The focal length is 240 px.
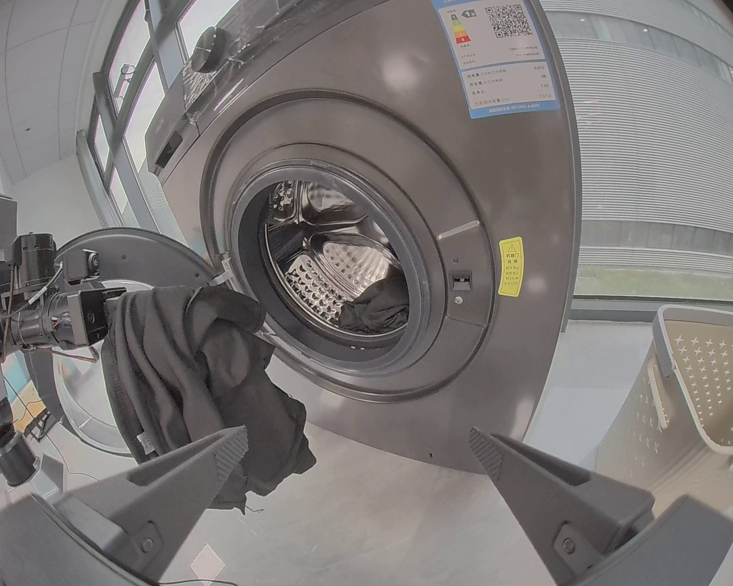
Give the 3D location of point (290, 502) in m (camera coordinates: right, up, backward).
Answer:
(-0.177, -0.502, -0.426)

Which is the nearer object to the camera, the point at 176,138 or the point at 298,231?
the point at 176,138

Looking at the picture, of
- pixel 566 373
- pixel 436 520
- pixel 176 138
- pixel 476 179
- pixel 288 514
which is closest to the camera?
pixel 476 179

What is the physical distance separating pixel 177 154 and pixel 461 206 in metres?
0.409

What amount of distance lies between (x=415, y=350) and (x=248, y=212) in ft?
0.956

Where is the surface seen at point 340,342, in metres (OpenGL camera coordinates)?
(-0.049, -0.092, -0.433)

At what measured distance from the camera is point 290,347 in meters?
0.436

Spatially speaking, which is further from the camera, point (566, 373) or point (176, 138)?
point (566, 373)

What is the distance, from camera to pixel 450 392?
0.970ft

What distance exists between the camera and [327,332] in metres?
0.449

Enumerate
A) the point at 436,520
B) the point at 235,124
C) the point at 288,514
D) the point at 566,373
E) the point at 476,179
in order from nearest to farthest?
1. the point at 476,179
2. the point at 235,124
3. the point at 436,520
4. the point at 288,514
5. the point at 566,373

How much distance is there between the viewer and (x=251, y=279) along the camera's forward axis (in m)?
0.378

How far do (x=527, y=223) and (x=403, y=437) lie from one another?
1.422 ft

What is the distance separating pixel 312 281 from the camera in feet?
2.080

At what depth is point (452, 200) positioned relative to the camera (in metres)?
0.185

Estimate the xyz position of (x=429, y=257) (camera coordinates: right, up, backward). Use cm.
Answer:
(6.1, 3.4, -22.3)

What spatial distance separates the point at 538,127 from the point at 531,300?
14.1cm

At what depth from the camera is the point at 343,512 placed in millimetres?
389

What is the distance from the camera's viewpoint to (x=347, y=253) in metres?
0.634

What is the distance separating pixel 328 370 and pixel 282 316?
131 millimetres

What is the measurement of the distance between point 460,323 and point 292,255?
0.499 metres

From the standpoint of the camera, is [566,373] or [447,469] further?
[566,373]

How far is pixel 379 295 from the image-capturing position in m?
0.455
